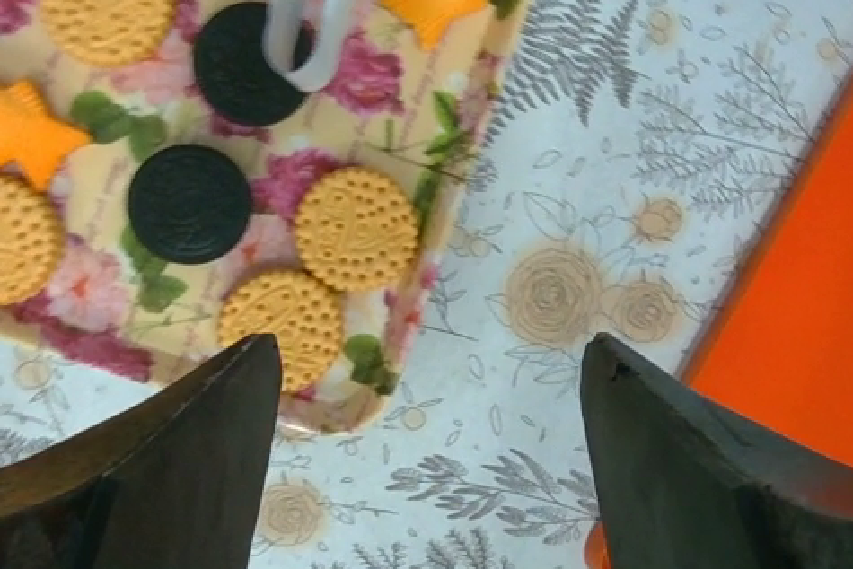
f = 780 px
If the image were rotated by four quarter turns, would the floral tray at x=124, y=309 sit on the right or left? Left.
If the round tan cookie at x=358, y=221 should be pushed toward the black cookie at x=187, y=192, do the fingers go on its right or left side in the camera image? Right.
